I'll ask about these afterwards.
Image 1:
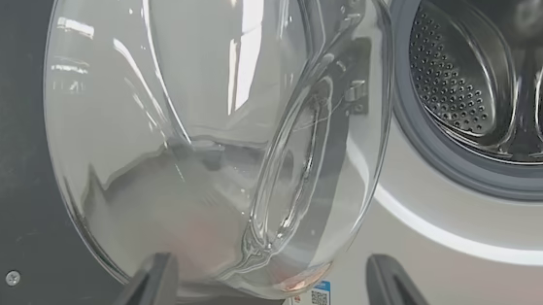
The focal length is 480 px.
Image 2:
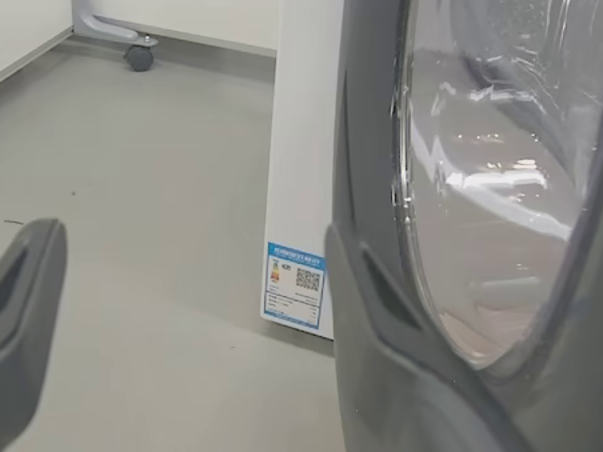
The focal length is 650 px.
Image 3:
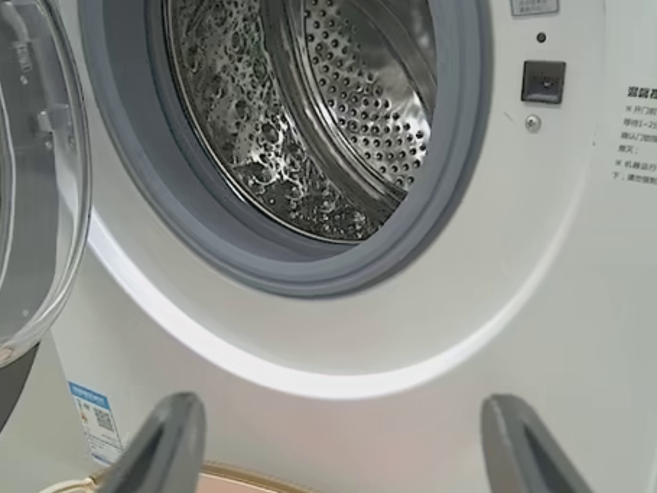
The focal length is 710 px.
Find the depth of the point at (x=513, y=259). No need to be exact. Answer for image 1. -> 490 millimeters.
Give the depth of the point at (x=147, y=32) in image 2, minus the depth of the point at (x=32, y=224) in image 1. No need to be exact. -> 1061 millimeters.
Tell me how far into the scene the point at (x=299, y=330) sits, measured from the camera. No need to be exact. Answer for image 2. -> 662 millimeters.
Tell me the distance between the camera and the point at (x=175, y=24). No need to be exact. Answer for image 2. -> 1206 millimeters.
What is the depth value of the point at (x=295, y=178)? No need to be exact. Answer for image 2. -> 586 millimeters.
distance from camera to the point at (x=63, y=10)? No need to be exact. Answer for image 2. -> 1200 millimeters.
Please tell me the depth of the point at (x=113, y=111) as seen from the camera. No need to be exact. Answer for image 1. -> 195 millimeters.
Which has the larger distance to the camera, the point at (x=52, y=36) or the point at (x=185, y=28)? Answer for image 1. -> The point at (x=185, y=28).
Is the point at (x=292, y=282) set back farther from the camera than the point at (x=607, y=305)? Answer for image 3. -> Yes.
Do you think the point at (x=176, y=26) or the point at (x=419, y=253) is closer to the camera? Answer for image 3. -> The point at (x=419, y=253).
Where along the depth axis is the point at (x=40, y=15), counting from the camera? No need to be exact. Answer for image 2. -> 1127 millimeters.
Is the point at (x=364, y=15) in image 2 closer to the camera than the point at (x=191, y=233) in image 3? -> Yes.
